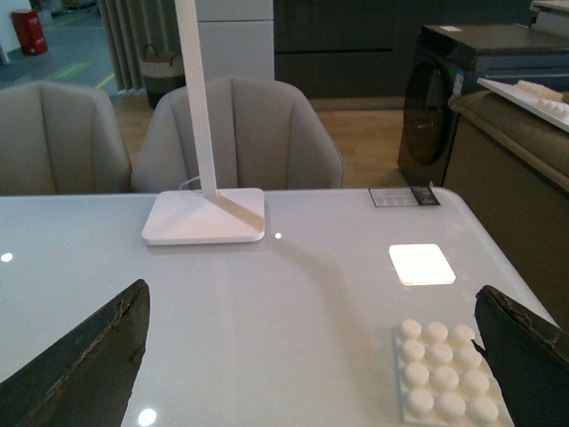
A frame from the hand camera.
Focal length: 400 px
Q1. How far off is point (568,121) from whoever took this picture? Report lengths in cm.
A1. 121.4

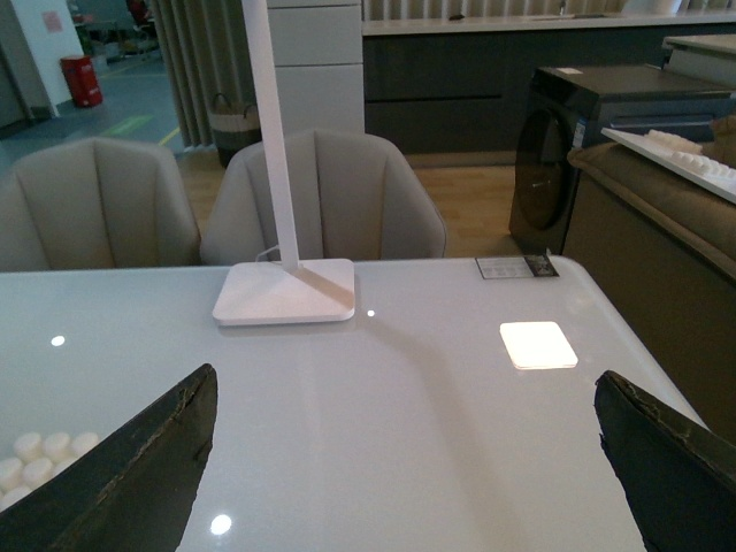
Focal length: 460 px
Q2. How far off is point (412,179) from whoever took this picture? Report lengths in cm.
A2. 99.6

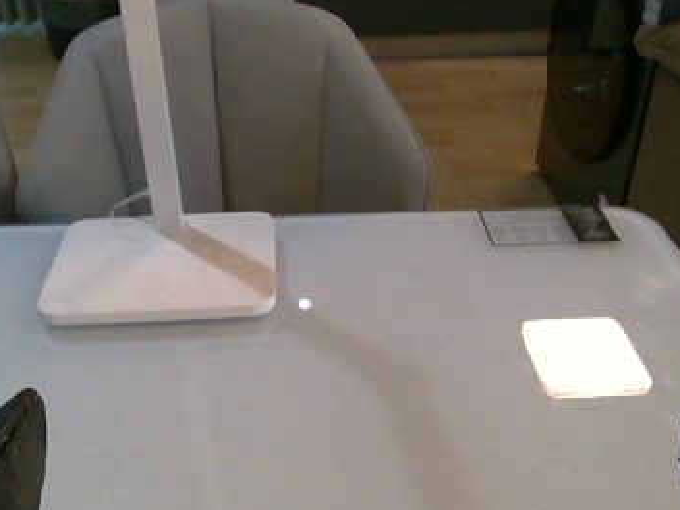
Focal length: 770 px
Q3. How far off is point (348,180) from whoever took this picture? Report lengths in cm.
A3. 102.1

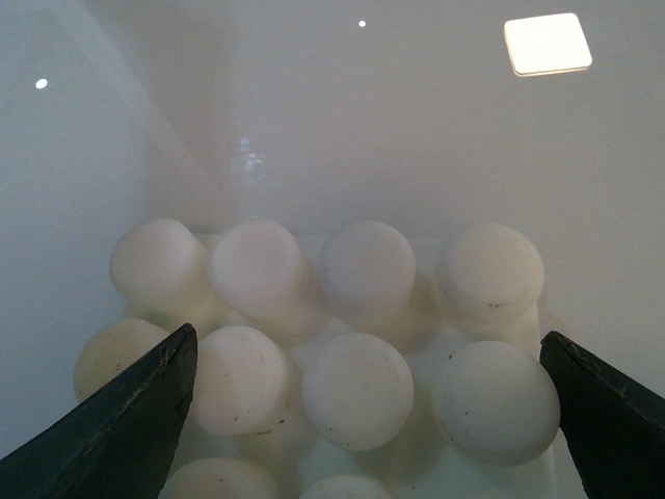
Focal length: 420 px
Q4. How far off is point (361,244) from whoever took this picture? Report lengths in cm.
A4. 10.8

